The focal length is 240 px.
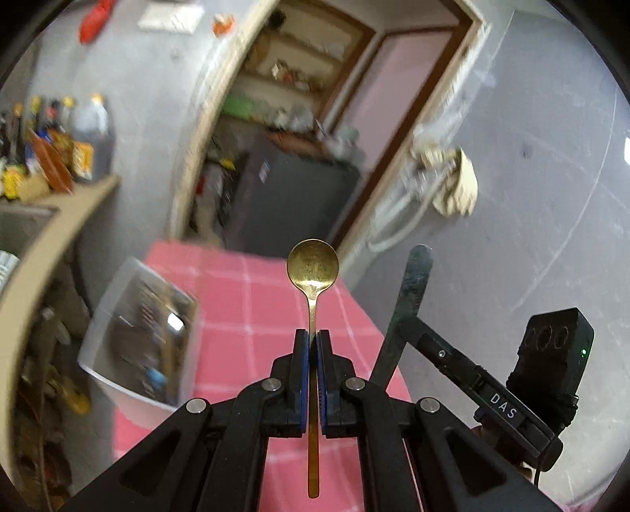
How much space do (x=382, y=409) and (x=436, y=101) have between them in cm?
104.3

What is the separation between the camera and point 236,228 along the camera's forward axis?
1463 mm

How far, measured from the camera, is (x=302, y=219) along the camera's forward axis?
1.317 m

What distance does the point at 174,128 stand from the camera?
51.2 cm

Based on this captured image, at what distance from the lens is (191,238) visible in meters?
1.622

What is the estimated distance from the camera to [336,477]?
0.801 feet

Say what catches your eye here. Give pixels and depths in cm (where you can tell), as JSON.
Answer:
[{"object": "cloth", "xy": [457, 185], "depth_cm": 65.2}, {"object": "pink checked tablecloth", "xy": [244, 299], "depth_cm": 42.6}, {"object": "gold spoon", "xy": [313, 268], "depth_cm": 14.1}, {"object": "dark cabinet", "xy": [288, 197], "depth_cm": 119.0}, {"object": "clear plastic bin", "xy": [138, 335]}]

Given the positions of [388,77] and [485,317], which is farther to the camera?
[388,77]

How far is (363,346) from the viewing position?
0.466 m

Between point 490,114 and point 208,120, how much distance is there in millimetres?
992

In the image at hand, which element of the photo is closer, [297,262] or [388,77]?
[297,262]

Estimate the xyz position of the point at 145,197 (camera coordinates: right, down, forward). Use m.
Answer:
(-0.526, -0.244, 0.608)

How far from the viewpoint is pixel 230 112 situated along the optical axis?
138.8 centimetres

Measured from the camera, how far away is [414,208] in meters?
0.863

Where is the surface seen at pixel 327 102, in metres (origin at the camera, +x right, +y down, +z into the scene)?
(0.127, -1.354, 1.572)

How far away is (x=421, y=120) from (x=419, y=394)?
3.431 feet

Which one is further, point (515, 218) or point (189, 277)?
point (515, 218)

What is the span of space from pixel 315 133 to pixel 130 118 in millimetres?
1121
